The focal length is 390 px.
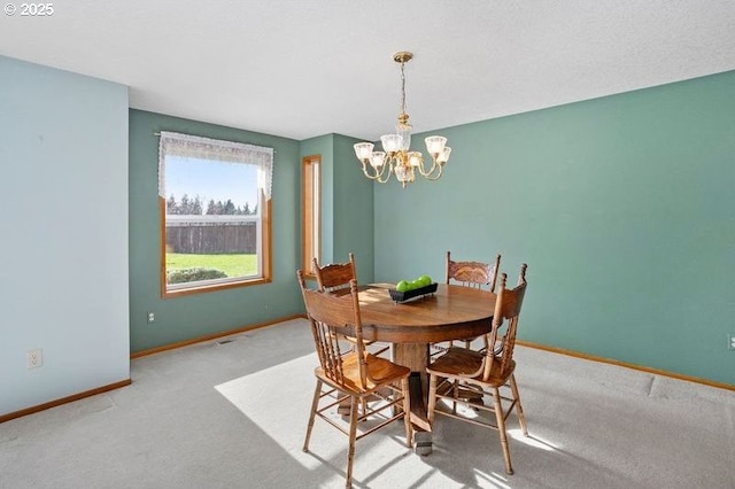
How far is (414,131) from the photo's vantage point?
485 cm

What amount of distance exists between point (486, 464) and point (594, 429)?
851mm

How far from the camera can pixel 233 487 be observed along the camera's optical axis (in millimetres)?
1918

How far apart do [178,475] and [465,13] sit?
9.49 ft

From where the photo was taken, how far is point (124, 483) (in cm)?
195

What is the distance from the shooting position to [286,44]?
2.44 metres

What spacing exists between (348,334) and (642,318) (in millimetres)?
2849

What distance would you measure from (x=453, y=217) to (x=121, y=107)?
345cm

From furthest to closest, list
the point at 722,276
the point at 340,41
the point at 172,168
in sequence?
the point at 172,168
the point at 722,276
the point at 340,41

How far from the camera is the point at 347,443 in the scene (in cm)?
229

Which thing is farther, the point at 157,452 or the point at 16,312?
the point at 16,312

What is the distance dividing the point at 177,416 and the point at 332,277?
1424 mm

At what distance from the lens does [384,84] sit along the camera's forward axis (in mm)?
3143

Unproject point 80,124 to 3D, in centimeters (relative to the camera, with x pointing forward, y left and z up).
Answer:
(290, 215, 90)

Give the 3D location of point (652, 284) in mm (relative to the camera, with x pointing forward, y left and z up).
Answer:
(3324, -2459, -341)

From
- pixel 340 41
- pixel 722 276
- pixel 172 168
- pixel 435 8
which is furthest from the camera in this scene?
pixel 172 168

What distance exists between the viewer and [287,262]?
510cm

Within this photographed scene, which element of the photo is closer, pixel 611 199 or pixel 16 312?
pixel 16 312

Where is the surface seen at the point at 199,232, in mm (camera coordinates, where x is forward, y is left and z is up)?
(4352, 1897, 136)

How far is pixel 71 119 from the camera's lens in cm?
286

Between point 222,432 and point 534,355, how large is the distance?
2.89 meters

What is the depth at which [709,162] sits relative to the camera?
10.0 feet
